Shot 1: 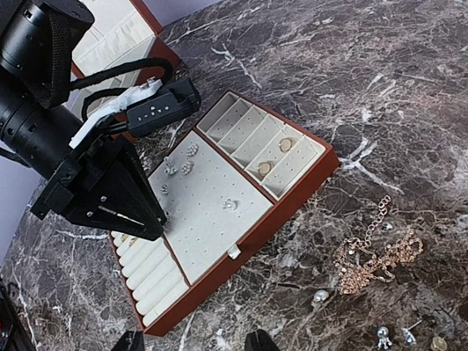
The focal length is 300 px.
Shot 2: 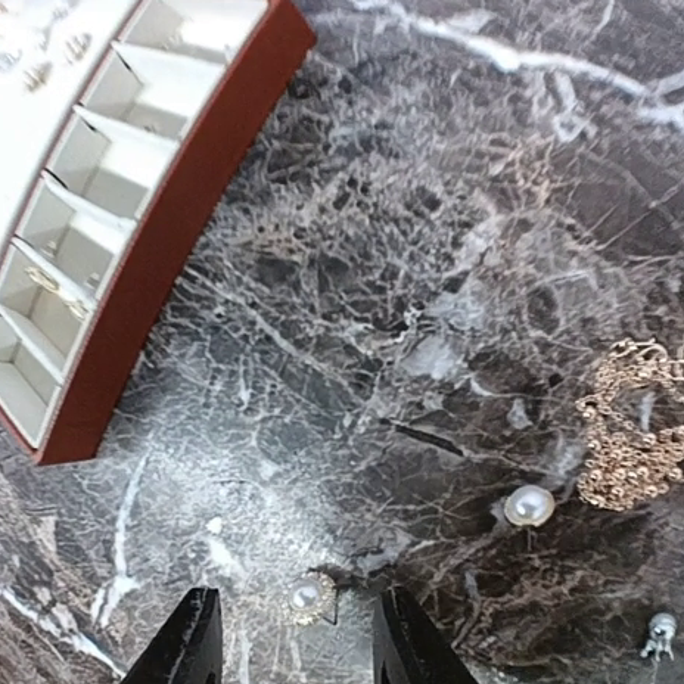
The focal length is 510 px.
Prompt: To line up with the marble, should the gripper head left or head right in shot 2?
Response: right

